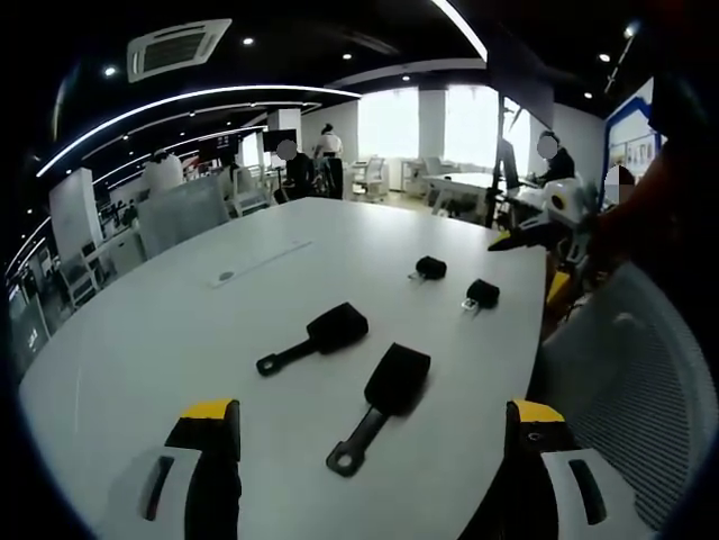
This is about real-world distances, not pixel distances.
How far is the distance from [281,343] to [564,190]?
17.83 inches

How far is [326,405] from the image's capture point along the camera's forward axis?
0.767 ft

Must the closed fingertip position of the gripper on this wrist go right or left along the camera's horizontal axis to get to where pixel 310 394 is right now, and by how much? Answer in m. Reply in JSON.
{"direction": "left", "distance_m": 0.072}

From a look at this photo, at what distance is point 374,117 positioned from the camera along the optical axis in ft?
14.052

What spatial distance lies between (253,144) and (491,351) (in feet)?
20.931

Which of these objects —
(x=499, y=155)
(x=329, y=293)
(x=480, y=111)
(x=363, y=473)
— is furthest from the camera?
(x=480, y=111)

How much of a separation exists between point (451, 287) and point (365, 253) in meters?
0.218

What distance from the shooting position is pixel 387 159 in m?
4.536

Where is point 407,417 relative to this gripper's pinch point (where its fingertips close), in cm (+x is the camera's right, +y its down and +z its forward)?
(3.4, 7.7, 10.4)

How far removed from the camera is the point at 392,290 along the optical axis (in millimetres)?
416

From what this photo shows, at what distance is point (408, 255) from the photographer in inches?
20.95

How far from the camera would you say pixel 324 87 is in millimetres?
4075

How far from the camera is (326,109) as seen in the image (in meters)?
4.793

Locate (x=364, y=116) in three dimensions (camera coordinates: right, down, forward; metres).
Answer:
(-0.141, -3.873, 4.389)

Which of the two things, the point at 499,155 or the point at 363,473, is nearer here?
the point at 363,473

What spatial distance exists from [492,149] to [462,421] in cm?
452.3

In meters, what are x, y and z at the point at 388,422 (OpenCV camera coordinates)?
(0.018, 0.138, 0.216)

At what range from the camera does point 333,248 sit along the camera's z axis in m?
0.580

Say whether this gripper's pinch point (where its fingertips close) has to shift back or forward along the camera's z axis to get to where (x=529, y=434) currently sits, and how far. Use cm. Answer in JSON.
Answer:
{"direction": "back", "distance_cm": 5.5}

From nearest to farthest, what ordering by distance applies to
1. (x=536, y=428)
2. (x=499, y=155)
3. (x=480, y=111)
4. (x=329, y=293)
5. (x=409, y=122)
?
(x=536, y=428)
(x=329, y=293)
(x=499, y=155)
(x=480, y=111)
(x=409, y=122)

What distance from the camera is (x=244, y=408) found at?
221 mm

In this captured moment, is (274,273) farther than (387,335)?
Yes

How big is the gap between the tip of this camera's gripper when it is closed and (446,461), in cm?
13.9

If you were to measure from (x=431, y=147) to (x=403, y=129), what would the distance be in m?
0.733

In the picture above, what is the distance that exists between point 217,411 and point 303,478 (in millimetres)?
153

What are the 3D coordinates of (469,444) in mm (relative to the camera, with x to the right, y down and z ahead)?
(98, 156, 184)

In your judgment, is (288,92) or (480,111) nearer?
(480,111)
